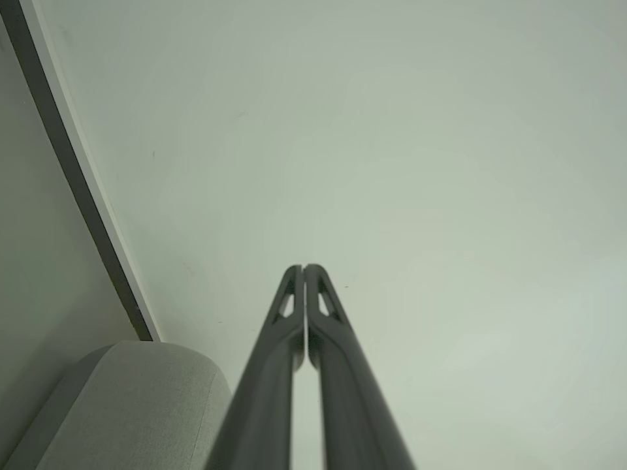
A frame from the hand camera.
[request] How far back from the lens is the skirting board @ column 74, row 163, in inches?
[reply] 24.0 in
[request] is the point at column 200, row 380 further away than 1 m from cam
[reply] No
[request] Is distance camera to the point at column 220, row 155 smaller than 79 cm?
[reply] Yes
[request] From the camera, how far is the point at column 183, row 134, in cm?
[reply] 59.0 cm
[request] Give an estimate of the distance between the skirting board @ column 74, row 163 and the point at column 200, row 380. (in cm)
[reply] 49.8 cm
